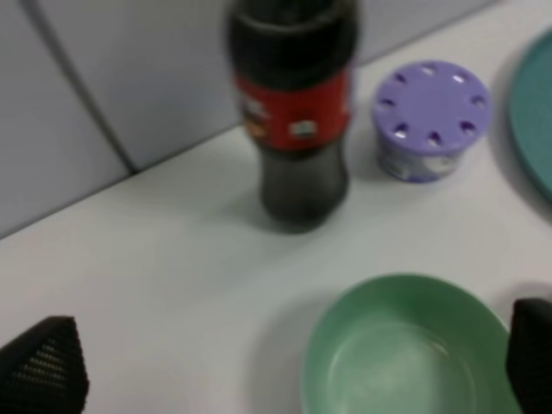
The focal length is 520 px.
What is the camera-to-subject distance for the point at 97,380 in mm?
325

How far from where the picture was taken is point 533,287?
1.080 feet

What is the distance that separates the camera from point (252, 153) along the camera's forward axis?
1.340 ft

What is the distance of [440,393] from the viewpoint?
29.6cm

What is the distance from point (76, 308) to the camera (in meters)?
0.352
